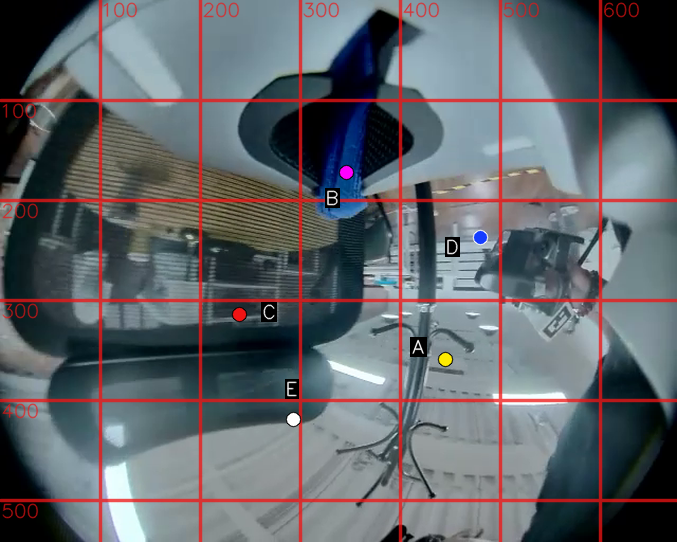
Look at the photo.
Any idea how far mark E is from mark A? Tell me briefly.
~4.62 meters
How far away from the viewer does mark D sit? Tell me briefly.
Roughly 2.39 meters from the viewpoint.
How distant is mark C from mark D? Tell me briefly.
Close to 3.73 meters.
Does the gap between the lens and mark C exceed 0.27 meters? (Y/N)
N.
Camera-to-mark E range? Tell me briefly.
0.20 meters or so.
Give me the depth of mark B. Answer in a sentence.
The depth is 0.08 meters.
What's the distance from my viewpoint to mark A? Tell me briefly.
Somewhere near 3.27 meters.
